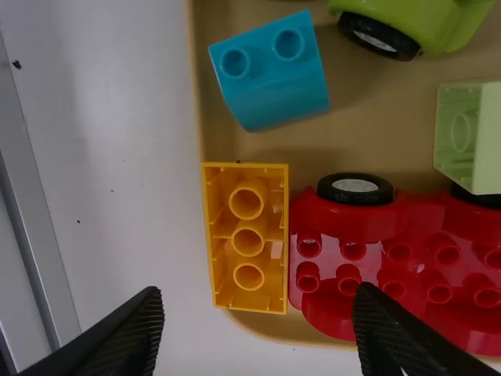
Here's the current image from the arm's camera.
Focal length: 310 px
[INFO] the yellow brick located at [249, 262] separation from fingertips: 29 mm
